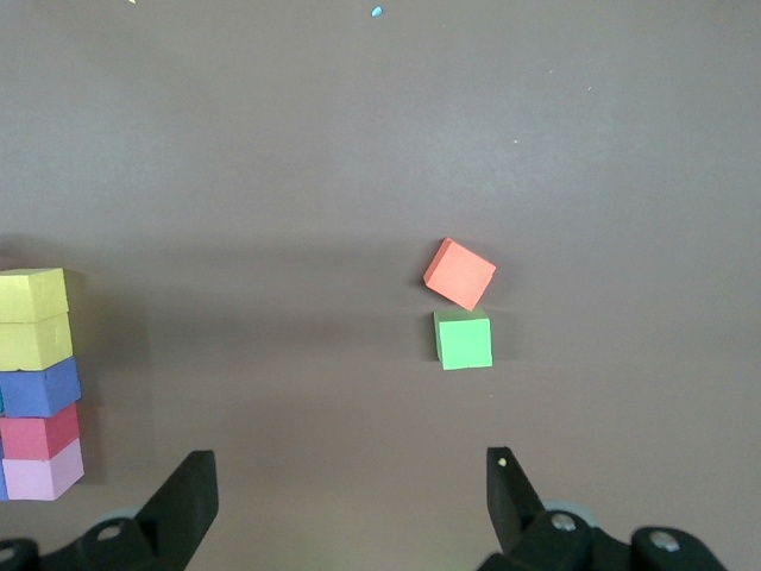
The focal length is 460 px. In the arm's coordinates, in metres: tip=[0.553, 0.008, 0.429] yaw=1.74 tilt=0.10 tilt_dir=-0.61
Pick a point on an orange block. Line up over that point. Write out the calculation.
Orange block: pixel (458, 273)
Going straight down, the gripper lands at: (393, 272)
Error right in the image ~ 0.075 m
Error up in the image ~ 0.009 m
Image right, in the arm's axes = (cos(yaw), sin(yaw)) = (cos(1.74), sin(1.74)) = (-0.168, 0.986)
Image up, in the arm's axes = (-sin(yaw), cos(yaw)) = (-0.986, -0.168)
Move = error right * image right + error up * image up = 0.075 * (-0.168, 0.986) + 0.009 * (-0.986, -0.168) = (-0.021, 0.072) m
Target = tip + move = (0.553, 0.008) + (-0.021, 0.072) = (0.532, 0.080) m
Length of the move = sqrt((-0.021)**2 + 0.072**2) = 0.075 m
Lined up to begin with (within 0.02 m)? 0.075 >= 0.02, so no
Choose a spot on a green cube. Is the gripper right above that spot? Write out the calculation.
Green cube: pixel (463, 338)
Going straight down, the gripper lands at: (393, 272)
Error right in the image ~ 0.082 m
Error up in the image ~ -0.069 m
Image right, in the arm's axes = (cos(yaw), sin(yaw)) = (cos(1.74), sin(1.74)) = (-0.168, 0.986)
Image up, in the arm's axes = (-sin(yaw), cos(yaw)) = (-0.986, -0.168)
Move = error right * image right + error up * image up = 0.082 * (-0.168, 0.986) + (-0.069) * (-0.986, -0.168) = (0.054, 0.092) m
Target = tip + move = (0.553, 0.008) + (0.054, 0.092) = (0.607, 0.100) m
Length of the move = sqrt(0.054**2 + 0.092**2) = 0.107 m
Lined up (within 0.02 m)? 0.107 >= 0.02, so no
